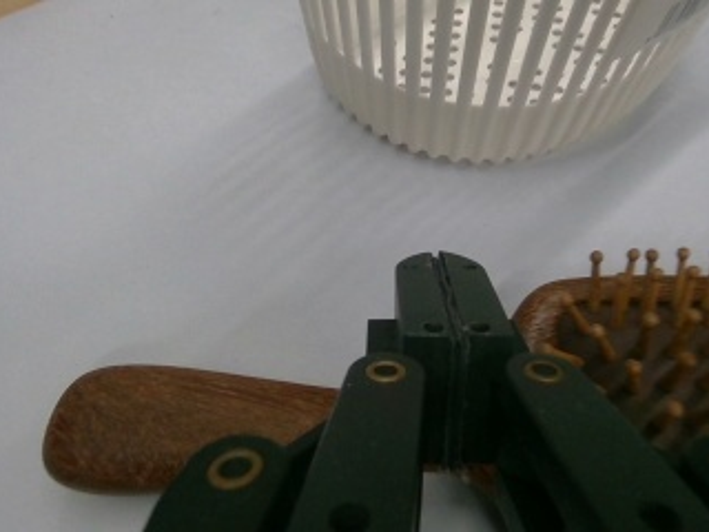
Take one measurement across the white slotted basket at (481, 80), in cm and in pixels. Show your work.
Real size ≈ 11.6 cm
Edge pixels: (324, 80), (661, 80)
Apparent size = 661 - 324 = 337 px
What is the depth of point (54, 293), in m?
0.149
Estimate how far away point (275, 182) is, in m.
0.168
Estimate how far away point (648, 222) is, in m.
0.160
